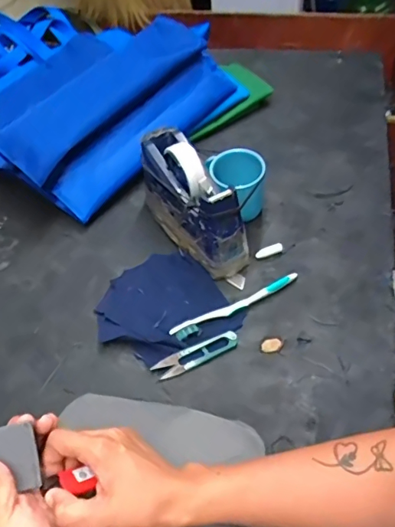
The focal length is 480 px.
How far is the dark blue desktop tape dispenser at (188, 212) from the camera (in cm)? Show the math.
Opposite edges: (141, 142), (247, 264)
Physical size across the view ≈ 21.8 cm
Size in the image = √((247 − 141)² + (264 − 142)²) = 162 px
Distance from the camera = focal length × physical size ÷ size in the image = 480 × 21.8 ÷ 162 = 64.6 cm
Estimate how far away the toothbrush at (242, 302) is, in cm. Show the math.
Opposite edges: (170, 334), (296, 278)
Physical size across the view ≈ 16.9 cm
Size in the image = √((296 − 170)² + (334 − 278)²) = 138 px
Distance from the camera = focal length × physical size ÷ size in the image = 480 × 16.9 ÷ 138 = 58.8 cm
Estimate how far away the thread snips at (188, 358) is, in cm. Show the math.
Opposite edges: (153, 371), (235, 332)
Physical size across the view ≈ 10.4 cm
Size in the image = √((235 − 153)² + (371 − 332)²) = 91 px
Distance from the camera = focal length × physical size ÷ size in the image = 480 × 10.4 ÷ 91 = 54.9 cm
